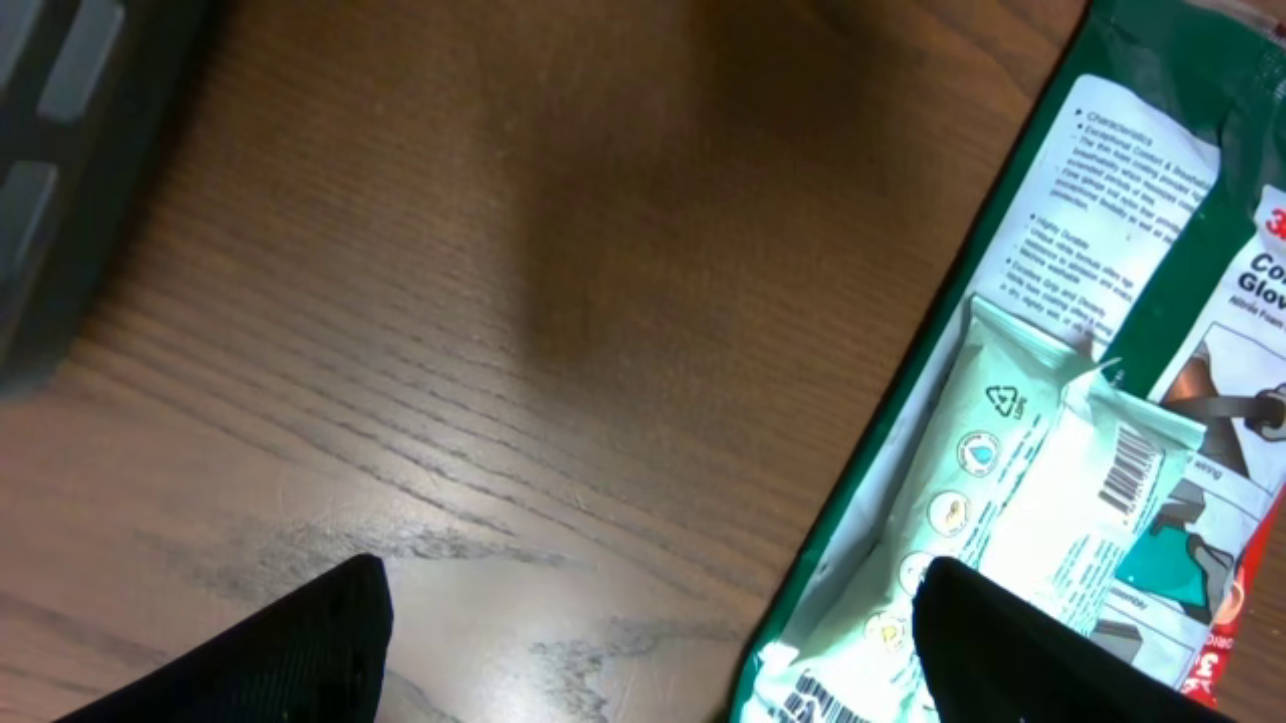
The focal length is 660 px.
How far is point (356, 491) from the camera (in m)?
0.20
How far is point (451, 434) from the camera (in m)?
0.20
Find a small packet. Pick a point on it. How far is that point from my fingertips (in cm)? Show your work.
Where the fingertips would meet: pixel (642, 592), depth ≈ 9.5 cm
Small packet: pixel (1051, 458), depth ≈ 18.7 cm
Ahead = object depth - fingertip depth = 18.7 - 9.5 = 9.2 cm
Right of the fingertips ≈ 11.7 cm
Down from the fingertips ≈ -0.6 cm
Distance = √(ahead² + right² + down²) = √(9.2² + 11.7² + (-0.6)²) = 14.9 cm
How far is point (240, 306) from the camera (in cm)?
18.7
